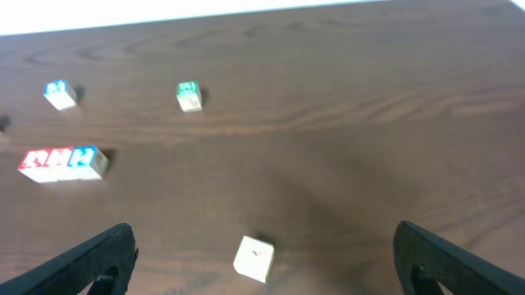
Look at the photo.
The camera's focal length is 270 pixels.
What depth would a depth sensor at the camera report for the block at (254, 258)? Measure in cm. Number only.

25.0

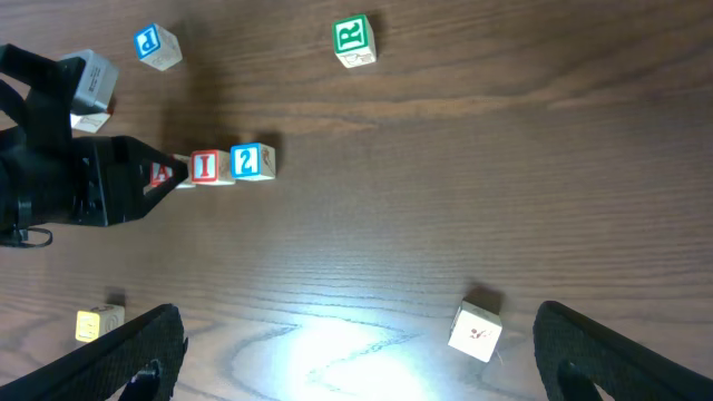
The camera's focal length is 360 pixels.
What depth would a depth sensor at the camera report for the wooden letter block at (253, 167)? Measure in cm. Number only.

32.2

